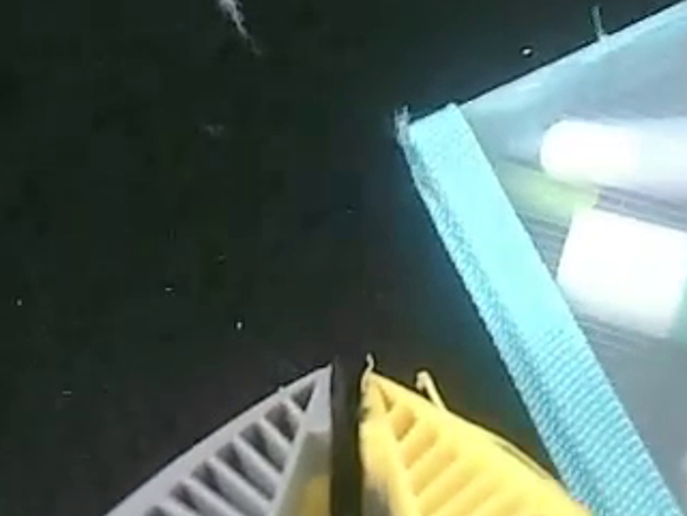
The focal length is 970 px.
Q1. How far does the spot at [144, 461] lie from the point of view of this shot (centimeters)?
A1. 20.0 centimeters.

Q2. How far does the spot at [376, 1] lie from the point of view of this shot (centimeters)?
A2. 25.2 centimeters.

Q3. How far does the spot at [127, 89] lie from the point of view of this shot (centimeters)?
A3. 25.3 centimeters.

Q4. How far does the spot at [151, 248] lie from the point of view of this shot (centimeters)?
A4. 22.6 centimeters.

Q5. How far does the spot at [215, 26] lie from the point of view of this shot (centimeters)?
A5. 25.8 centimeters.

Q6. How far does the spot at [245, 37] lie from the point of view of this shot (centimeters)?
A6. 25.4 centimeters.

